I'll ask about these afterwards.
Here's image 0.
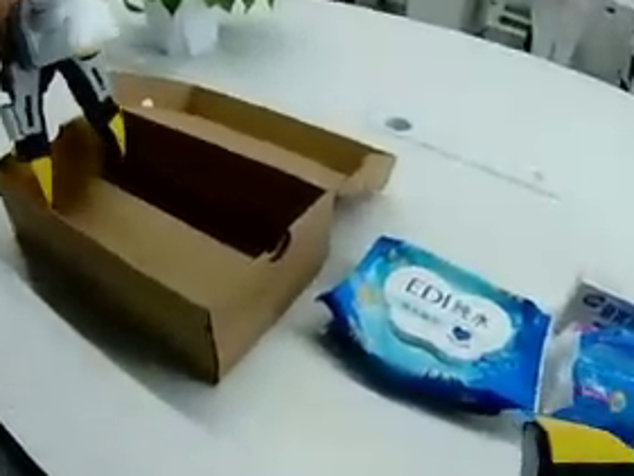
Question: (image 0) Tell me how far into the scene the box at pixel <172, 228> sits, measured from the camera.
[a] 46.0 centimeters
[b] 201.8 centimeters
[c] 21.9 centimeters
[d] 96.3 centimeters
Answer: [a]

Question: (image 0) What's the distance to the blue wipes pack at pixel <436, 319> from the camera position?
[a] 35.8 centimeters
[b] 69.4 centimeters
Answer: [a]

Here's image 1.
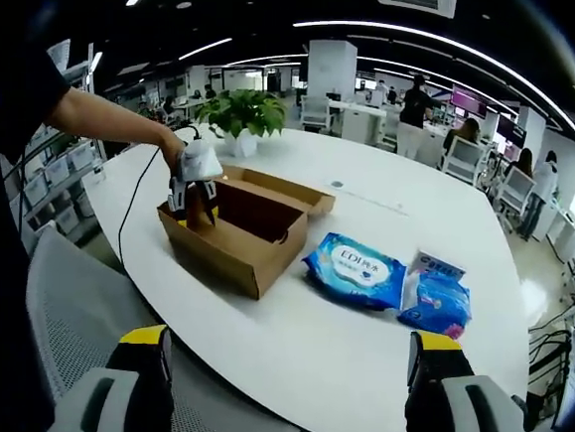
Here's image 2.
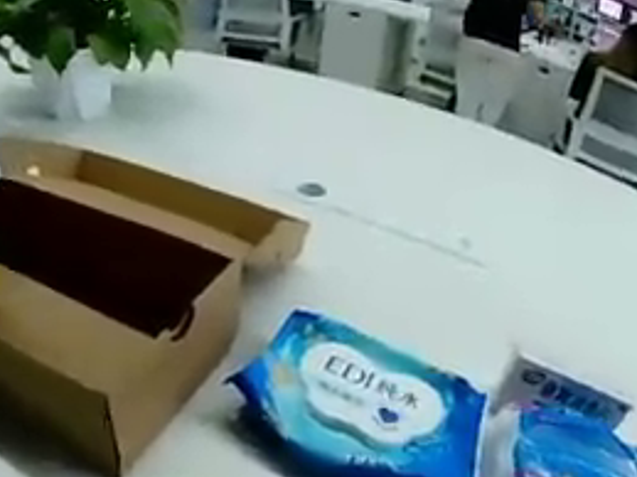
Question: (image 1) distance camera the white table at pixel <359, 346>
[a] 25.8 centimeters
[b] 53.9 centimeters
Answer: [a]

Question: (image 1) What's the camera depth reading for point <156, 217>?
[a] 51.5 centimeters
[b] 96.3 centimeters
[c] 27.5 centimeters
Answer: [a]

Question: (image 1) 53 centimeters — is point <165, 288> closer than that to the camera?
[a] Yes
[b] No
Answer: [a]

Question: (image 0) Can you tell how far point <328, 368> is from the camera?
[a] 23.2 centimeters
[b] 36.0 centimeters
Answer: [b]

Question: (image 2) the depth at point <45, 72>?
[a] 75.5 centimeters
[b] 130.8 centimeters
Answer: [a]

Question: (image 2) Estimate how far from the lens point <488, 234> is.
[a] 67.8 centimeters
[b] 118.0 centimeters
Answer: [a]

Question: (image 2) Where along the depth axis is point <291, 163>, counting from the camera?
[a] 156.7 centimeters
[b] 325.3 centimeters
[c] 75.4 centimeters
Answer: [c]

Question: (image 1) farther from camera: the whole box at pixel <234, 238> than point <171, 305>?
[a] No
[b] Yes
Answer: [b]

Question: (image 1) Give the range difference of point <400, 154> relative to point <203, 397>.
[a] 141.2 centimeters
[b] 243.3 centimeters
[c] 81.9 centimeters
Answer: [b]

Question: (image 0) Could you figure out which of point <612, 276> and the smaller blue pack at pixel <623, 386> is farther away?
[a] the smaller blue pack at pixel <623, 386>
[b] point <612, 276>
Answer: [b]

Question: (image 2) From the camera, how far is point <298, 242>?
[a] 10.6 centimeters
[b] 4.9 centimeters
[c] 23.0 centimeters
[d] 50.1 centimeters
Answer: [d]

